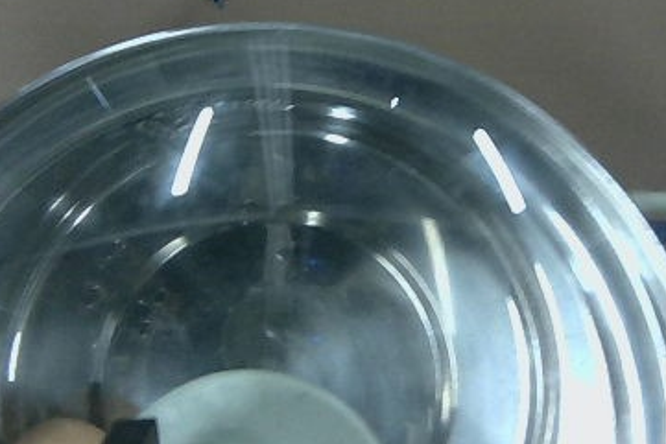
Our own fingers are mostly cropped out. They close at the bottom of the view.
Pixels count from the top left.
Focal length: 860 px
* **the lid at (336, 210) left-right relation to gripper:** left
* **hand-cam up/down offset from the tool axis to the lid at (336, 210):** up: 0.8 cm
* **fingertip plane to the lid at (336, 210):** 16.0 cm
